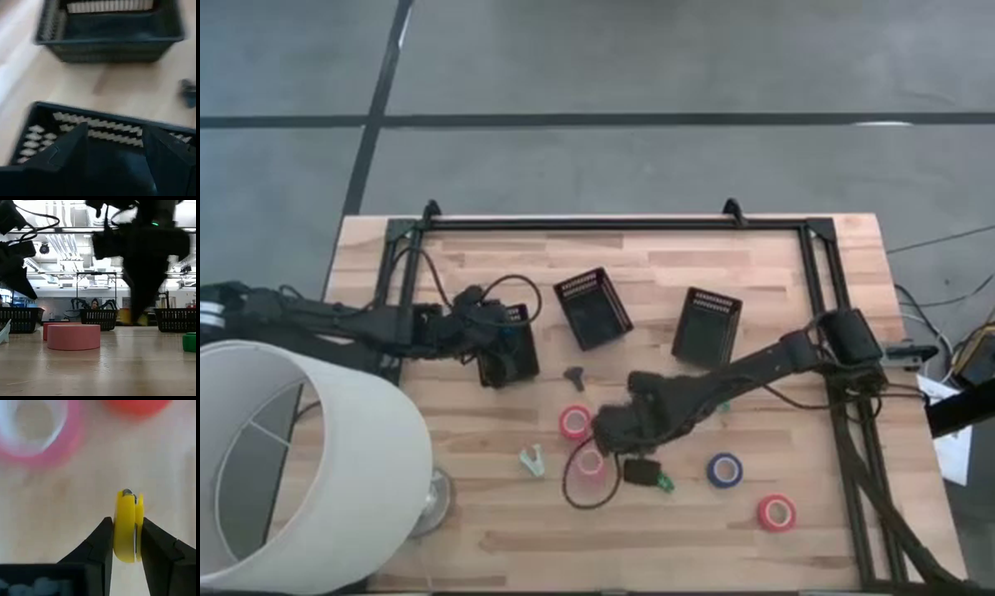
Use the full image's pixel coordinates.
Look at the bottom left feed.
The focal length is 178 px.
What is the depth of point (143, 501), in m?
0.139
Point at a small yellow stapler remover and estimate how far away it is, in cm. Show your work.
Pixel: (126, 524)
Opposite edges: (126, 562), (129, 490)
Apparent span = sqrt((129 - 126)^2 + (562 - 490)^2) = 72 px
True span: about 4.0 cm
Depth = focal length * true span / apparent span = 178 * 4.0 / 72 = 9.9 cm
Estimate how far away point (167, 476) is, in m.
0.138
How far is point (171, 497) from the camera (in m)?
0.141
